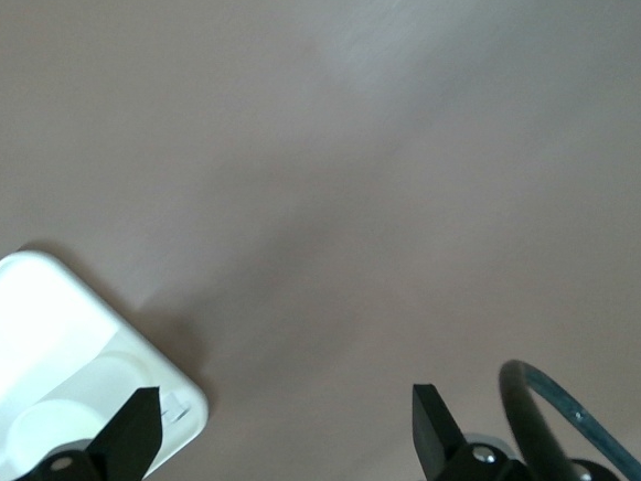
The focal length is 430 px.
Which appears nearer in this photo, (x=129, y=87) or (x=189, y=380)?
(x=129, y=87)

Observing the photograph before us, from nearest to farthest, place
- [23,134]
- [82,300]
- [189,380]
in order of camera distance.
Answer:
[23,134] < [82,300] < [189,380]

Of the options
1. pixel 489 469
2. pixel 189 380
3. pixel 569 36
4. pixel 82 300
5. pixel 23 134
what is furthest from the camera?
pixel 189 380

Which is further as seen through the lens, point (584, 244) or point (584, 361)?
point (584, 361)

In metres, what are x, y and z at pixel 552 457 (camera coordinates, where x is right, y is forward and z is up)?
(0.052, 0.097, -0.049)

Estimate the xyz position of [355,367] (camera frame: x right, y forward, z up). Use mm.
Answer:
(30, 369, -110)

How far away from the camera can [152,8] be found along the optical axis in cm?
29.5

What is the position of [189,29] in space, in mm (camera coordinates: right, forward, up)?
(-93, 298, 150)

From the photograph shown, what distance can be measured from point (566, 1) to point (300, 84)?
0.625 ft

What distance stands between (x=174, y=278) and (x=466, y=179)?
9.62 inches

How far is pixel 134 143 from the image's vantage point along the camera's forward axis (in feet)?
1.05

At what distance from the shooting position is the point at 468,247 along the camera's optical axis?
33.8 cm

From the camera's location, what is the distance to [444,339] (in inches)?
14.16

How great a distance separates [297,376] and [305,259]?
0.11 meters

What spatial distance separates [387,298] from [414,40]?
196 millimetres

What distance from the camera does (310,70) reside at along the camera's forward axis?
0.30 m

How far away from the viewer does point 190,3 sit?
0.29m

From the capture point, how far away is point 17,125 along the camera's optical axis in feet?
1.04

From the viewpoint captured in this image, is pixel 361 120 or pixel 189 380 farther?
pixel 189 380

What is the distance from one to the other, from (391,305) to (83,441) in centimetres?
24.8

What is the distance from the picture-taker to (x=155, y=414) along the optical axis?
14.4 centimetres

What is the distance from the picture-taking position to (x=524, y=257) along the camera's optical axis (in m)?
0.34

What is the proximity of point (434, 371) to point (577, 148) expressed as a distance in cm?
21.0
